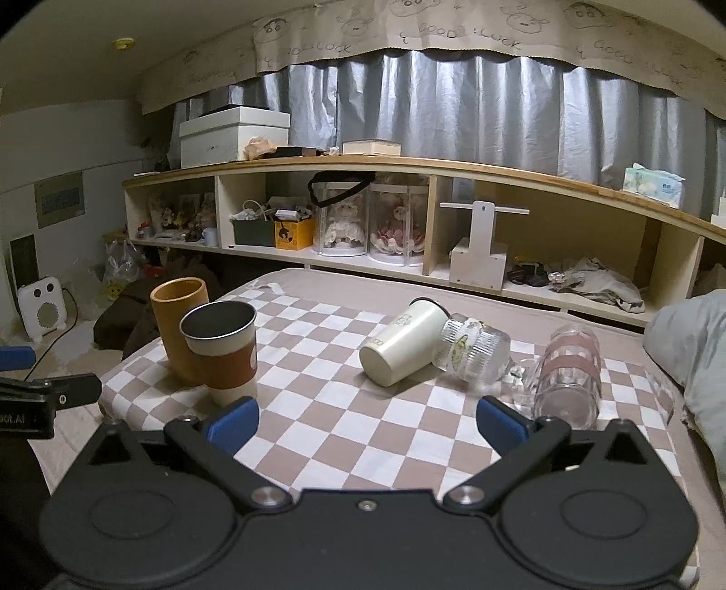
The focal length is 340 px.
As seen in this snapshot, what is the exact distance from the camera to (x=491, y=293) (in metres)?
0.783

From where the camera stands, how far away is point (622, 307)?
689 millimetres

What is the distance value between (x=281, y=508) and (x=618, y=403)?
1.475 feet

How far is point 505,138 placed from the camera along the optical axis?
88.9cm

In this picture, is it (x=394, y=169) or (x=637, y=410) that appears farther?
(x=394, y=169)

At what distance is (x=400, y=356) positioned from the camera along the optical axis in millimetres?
379

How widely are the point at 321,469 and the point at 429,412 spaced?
136 millimetres

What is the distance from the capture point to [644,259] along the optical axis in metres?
0.787

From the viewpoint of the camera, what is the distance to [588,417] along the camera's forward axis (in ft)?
0.922

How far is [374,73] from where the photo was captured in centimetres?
95.2

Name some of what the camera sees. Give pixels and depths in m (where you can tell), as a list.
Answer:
- cream cup (404, 342): 0.387 m
- long wooden shelf (433, 227): 0.785 m
- grey pillow (694, 344)
- ribbed clear glass (473, 352)
- checked cloth (345, 435): 0.329 m

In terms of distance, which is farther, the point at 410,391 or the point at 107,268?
the point at 107,268

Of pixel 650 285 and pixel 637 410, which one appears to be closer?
pixel 637 410

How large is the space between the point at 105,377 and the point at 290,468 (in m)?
0.335

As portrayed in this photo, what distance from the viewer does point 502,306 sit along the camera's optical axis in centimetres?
73.0

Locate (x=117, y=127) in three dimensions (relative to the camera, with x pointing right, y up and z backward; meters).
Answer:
(-1.797, 1.329, -1.609)

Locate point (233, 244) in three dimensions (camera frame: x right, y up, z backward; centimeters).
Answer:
(-48.3, 24.6, -110.9)

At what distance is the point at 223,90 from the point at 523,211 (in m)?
1.346
